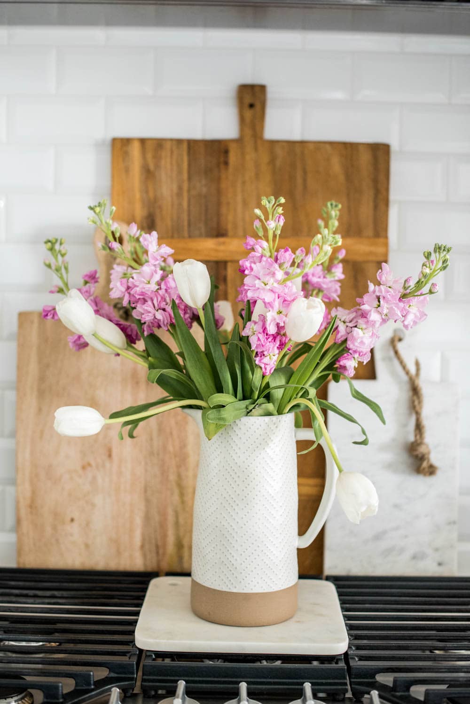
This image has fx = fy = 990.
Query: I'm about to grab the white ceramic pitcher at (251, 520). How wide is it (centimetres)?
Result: 14.3 cm.
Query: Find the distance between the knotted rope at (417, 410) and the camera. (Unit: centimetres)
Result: 132.8 cm.
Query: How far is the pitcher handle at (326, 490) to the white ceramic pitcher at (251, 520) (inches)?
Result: 3.8 in.
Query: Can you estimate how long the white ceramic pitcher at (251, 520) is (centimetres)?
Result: 23.6 cm.
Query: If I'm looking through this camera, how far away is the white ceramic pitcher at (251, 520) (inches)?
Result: 43.7 in.
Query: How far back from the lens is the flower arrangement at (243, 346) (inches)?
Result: 42.8 in.
